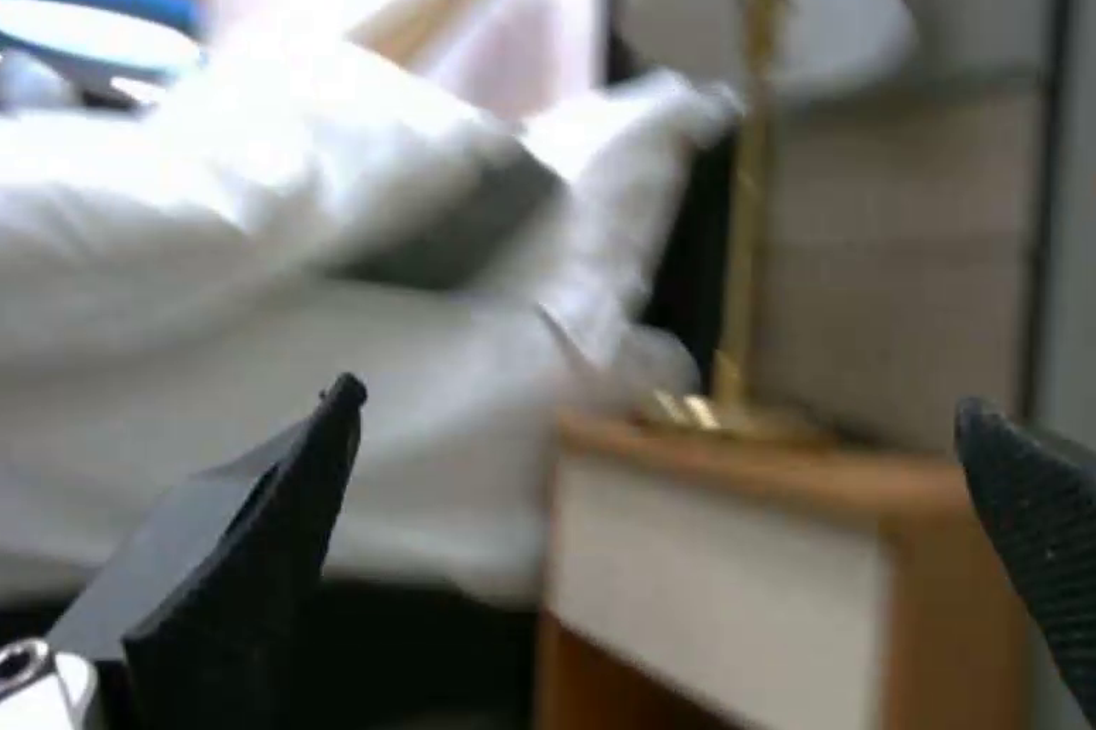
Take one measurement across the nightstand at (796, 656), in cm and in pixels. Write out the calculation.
True span ≈ 50.5 cm
Endpoints: (541, 641), (1023, 671)
Span in the image = √((1023 - 541)² + (671 - 641)²) = 483 px
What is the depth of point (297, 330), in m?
0.613
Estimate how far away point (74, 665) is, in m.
0.070
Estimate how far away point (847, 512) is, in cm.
50.0
